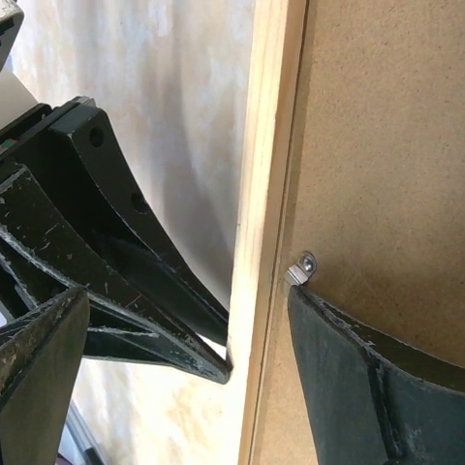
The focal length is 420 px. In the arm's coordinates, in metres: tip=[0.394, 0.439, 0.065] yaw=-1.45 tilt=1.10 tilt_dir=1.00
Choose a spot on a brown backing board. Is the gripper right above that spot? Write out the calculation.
Brown backing board: pixel (449, 203)
Spot straight below the gripper: (243, 279)
Gap right in the image ≈ 0.064 m
Gap up in the image ≈ 0.039 m
Image right, in the arm's axes = (cos(yaw), sin(yaw)) = (cos(-1.45), sin(-1.45)) = (0.121, -0.993)
Image up, in the arm's axes = (-sin(yaw), cos(yaw)) = (0.993, 0.121)
Move = gap right × image right + gap up × image up = 0.064 × (0.121, -0.993) + 0.039 × (0.993, 0.121) = (0.046, -0.059) m
New position = tip + move = (0.394, 0.439) + (0.046, -0.059) = (0.440, 0.380) m
Distance to move = √(0.046² + (-0.059)²) = 0.075 m
Lined up (within 0.02 m)? 0.075 ≥ 0.02, so no
